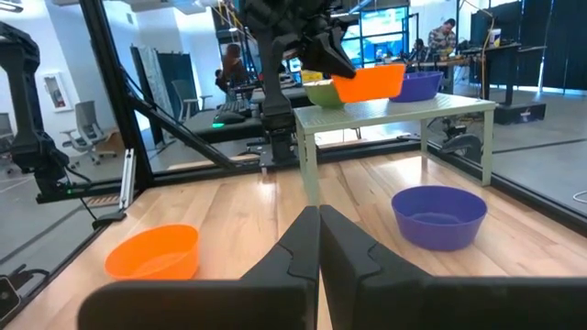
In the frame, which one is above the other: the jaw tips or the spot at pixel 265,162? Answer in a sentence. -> The spot at pixel 265,162 appears above the jaw tips in the frame.
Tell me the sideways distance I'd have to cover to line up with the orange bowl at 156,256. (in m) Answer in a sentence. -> Taken left-right from the claw, the orange bowl at 156,256 is located 0.211 m left.
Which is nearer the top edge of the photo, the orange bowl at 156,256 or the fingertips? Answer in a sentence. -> The fingertips are closer to the top edge than the orange bowl at 156,256.
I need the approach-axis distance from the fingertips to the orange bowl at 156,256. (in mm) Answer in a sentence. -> Along where the gripper points, the separation between its tips and the orange bowl at 156,256 is 271 mm.
